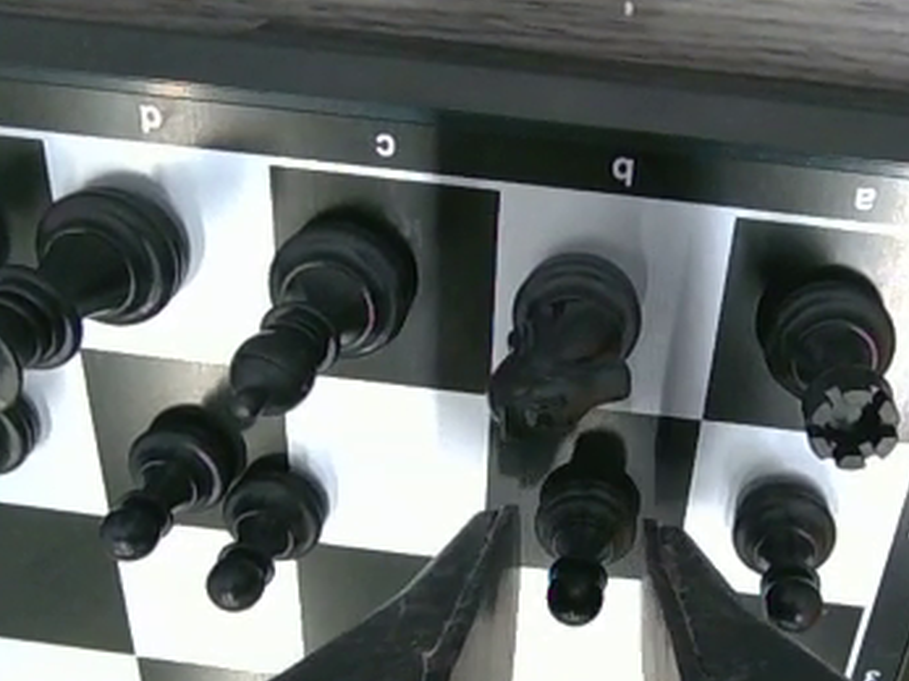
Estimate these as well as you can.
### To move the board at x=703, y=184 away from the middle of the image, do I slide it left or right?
Right.

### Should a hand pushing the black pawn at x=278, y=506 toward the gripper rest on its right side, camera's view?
No.

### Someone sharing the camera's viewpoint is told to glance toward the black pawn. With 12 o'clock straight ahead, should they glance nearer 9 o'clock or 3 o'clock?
9 o'clock.

